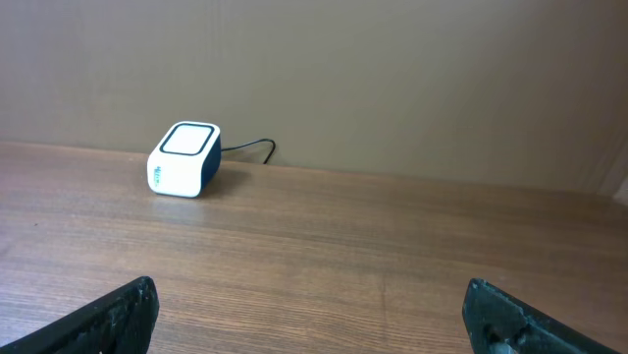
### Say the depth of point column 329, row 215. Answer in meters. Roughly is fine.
Maybe 0.49 m.

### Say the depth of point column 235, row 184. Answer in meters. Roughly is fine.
Maybe 0.56 m.

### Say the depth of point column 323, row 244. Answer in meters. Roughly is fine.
Maybe 0.43 m.

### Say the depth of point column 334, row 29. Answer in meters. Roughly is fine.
Maybe 0.55 m.

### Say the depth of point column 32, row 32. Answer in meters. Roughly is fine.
Maybe 0.58 m.

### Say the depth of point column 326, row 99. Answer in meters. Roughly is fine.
Maybe 0.60 m.

